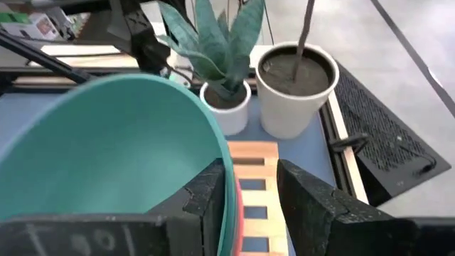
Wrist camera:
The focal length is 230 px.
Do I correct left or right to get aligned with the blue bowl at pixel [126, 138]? left
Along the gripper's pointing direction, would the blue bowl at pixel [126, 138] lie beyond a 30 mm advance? yes
